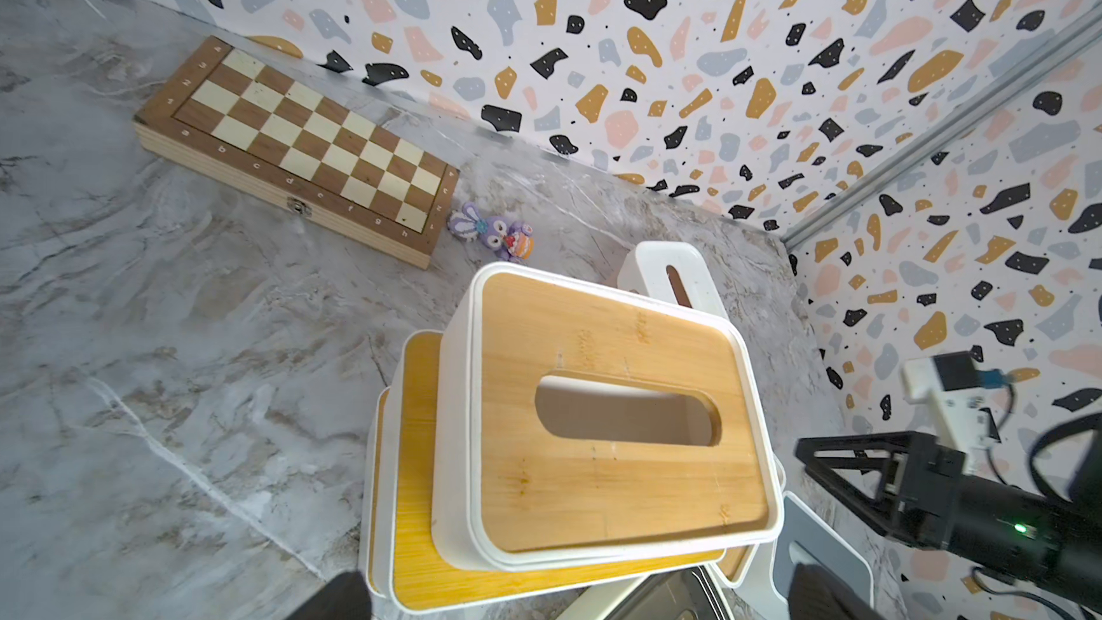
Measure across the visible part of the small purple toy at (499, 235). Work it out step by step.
Real size ≈ 9.5 cm
Opposite edges: (450, 216), (532, 249)
Apparent size = √((532 − 450)² + (249 − 216)²) = 88 px
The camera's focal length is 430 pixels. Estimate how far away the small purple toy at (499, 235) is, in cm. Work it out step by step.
Depth = focal length × real size / apparent size = 430 × 9.5 / 88 = 46.4 cm
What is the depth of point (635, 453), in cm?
19.3
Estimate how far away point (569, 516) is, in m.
0.167
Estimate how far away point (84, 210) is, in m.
0.325
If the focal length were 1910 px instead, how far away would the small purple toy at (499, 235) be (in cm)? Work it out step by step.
Depth = focal length × real size / apparent size = 1910 × 9.5 / 88 = 206.2 cm
